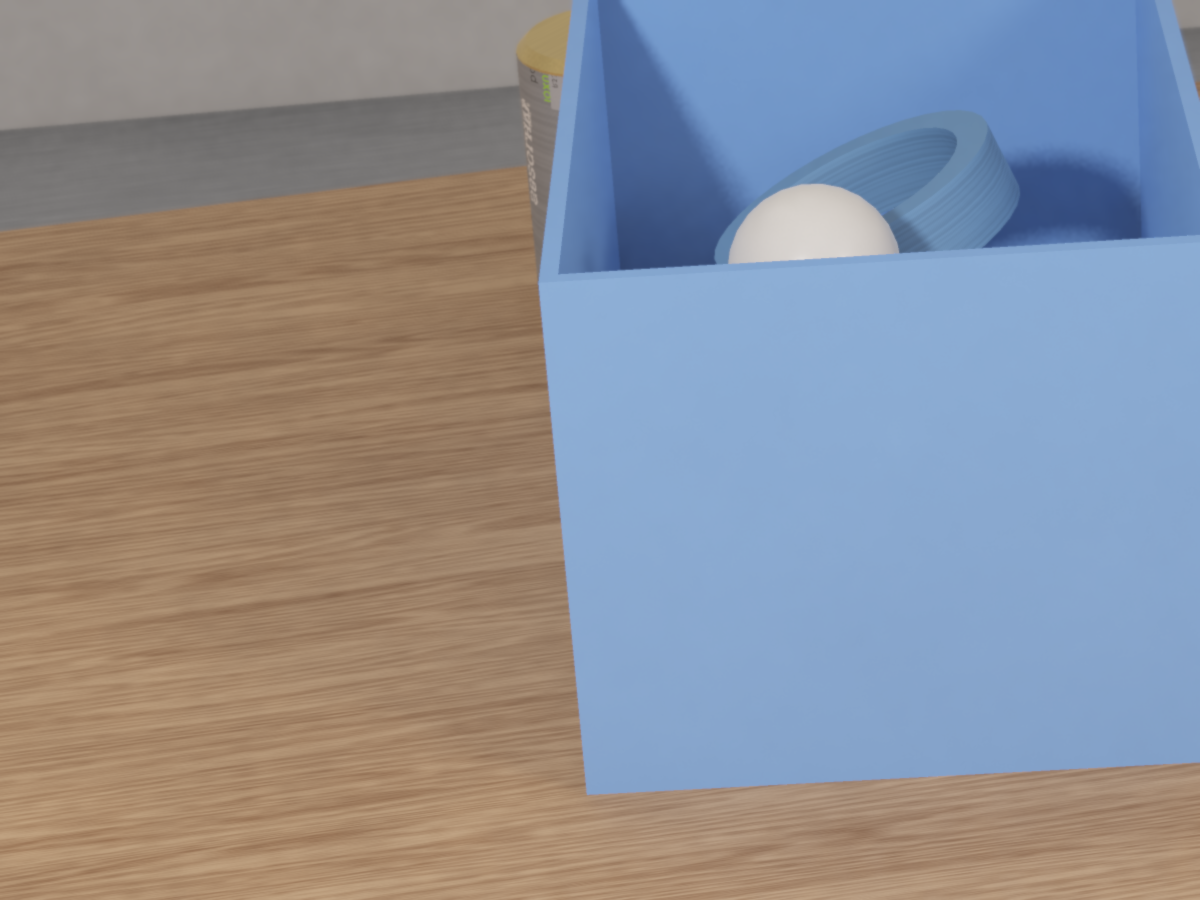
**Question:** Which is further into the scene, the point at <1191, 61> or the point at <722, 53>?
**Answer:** The point at <1191, 61>

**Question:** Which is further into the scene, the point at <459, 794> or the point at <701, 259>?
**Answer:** The point at <701, 259>

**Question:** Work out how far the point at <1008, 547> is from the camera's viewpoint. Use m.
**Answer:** About 1.22 m

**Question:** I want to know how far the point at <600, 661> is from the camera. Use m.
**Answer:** About 1.24 m

